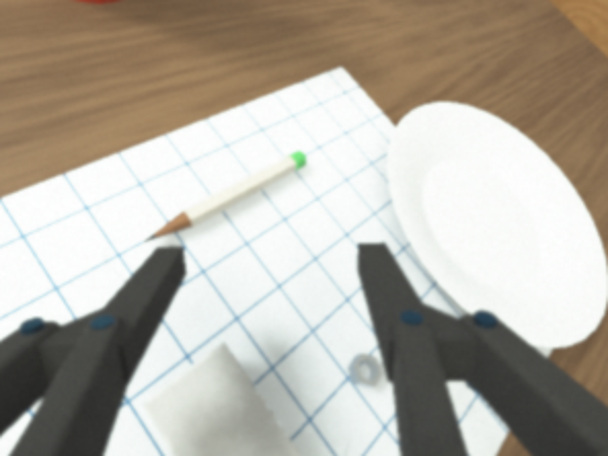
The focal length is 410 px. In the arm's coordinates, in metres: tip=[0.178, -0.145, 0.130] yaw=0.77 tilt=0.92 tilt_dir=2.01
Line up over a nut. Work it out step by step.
Nut: pixel (370, 364)
Where the gripper would land if lowered vertically: (226, 307)
Offset right in the image ≈ 0.067 m
Offset up in the image ≈ -0.020 m
Image right, in the arm's axes = (cos(yaw), sin(yaw)) = (cos(0.77), sin(0.77)) = (0.718, 0.696)
Image up, in the arm's axes = (-sin(yaw), cos(yaw)) = (-0.696, 0.718)
Move = offset right × image right + offset up × image up = 0.067 × (0.718, 0.696) + (-0.020) × (-0.696, 0.718) = (0.062, 0.032) m
Target = tip + move = (0.178, -0.145) + (0.062, 0.032) = (0.240, -0.113) m
Distance to move = √(0.062² + 0.032²) = 0.070 m
Lined up before moving (within 0.02 m)? 0.070 ≥ 0.02, so no
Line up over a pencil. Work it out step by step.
Pencil: pixel (231, 196)
Where the gripper would land if lowered vertically: (226, 307)
Offset right in the image ≈ -0.004 m
Offset up in the image ≈ 0.050 m
Image right, in the arm's axes = (cos(yaw), sin(yaw)) = (cos(0.77), sin(0.77)) = (0.718, 0.696)
Image up, in the arm's axes = (-sin(yaw), cos(yaw)) = (-0.696, 0.718)
Move = offset right × image right + offset up × image up = -0.004 × (0.718, 0.696) + 0.050 × (-0.696, 0.718) = (-0.038, 0.033) m
Target = tip + move = (0.178, -0.145) + (-0.038, 0.033) = (0.140, -0.112) m
Distance to move = √((-0.038)² + 0.033²) = 0.050 m
Lined up before moving (within 0.02 m)? 0.050 ≥ 0.02, so no
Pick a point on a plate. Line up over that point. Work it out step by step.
Plate: pixel (498, 222)
Where the gripper would land if lowered vertically: (226, 307)
Offset right in the image ≈ 0.171 m
Offset up in the image ≈ 0.071 m
Image right, in the arm's axes = (cos(yaw), sin(yaw)) = (cos(0.77), sin(0.77)) = (0.718, 0.696)
Image up, in the arm's axes = (-sin(yaw), cos(yaw)) = (-0.696, 0.718)
Move = offset right × image right + offset up × image up = 0.171 × (0.718, 0.696) + 0.071 × (-0.696, 0.718) = (0.073, 0.170) m
Target = tip + move = (0.178, -0.145) + (0.073, 0.170) = (0.251, 0.025) m
Distance to move = √(0.073² + 0.170²) = 0.185 m
Lined up before moving (within 0.02 m)? 0.185 ≥ 0.02, so no
